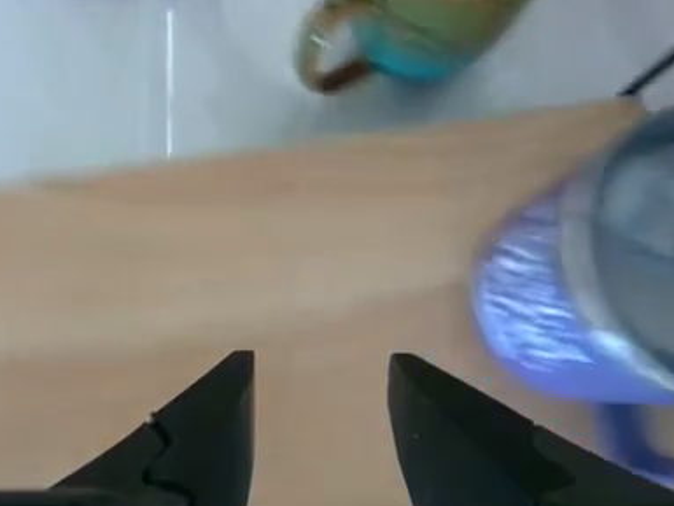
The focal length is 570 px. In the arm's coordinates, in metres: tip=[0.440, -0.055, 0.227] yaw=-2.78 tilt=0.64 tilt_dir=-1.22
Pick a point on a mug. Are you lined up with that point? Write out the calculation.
Mug: pixel (429, 7)
Where the gripper would land if lowered vertically: (293, 420)
Gap right in the image ≈ 0.061 m
Gap up in the image ≈ 0.176 m
Image right, in the arm's axes = (cos(yaw), sin(yaw)) = (cos(-2.78), sin(-2.78)) = (-0.935, -0.354)
Image up, in the arm's axes = (-sin(yaw), cos(yaw)) = (0.354, -0.935)
Move = gap right × image right + gap up × image up = 0.061 × (-0.935, -0.354) + 0.176 × (0.354, -0.935) = (0.005, -0.186) m
Target = tip + move = (0.440, -0.055) + (0.005, -0.186) = (0.445, -0.241) m
Length of the move = √(0.005² + (-0.186)²) = 0.186 m
Lined up (within 0.02 m)? 0.186 ≥ 0.02, so no
